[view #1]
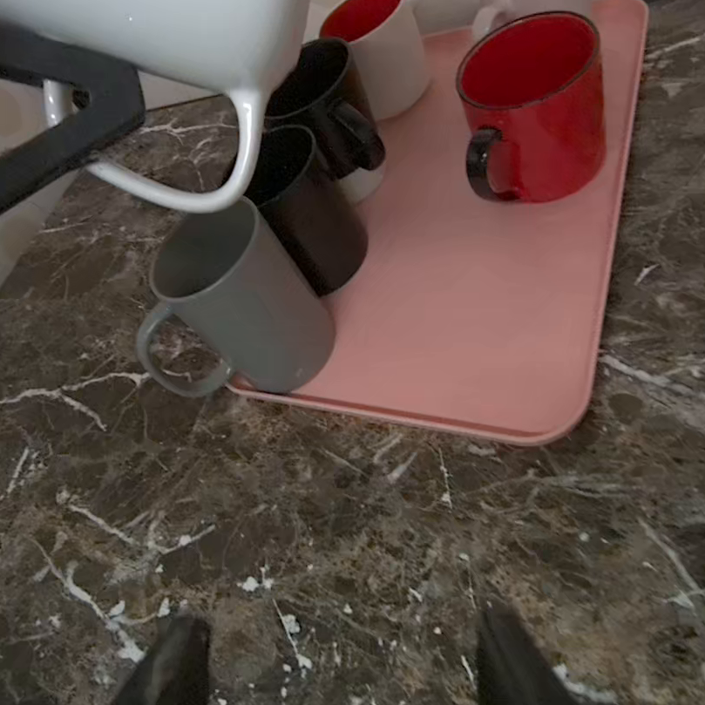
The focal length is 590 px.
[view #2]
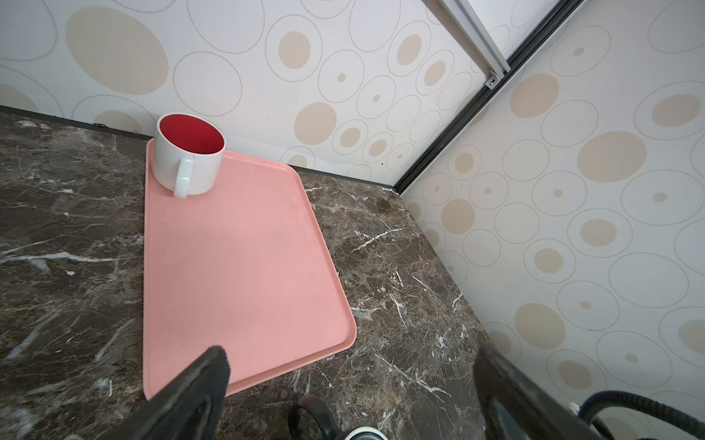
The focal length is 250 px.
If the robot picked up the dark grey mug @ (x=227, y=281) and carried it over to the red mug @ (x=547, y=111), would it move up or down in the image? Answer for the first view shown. up
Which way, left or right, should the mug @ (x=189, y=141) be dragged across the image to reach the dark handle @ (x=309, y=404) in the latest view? right
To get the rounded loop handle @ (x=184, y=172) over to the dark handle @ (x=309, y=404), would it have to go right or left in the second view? right
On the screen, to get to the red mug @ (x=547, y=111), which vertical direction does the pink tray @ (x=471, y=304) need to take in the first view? up
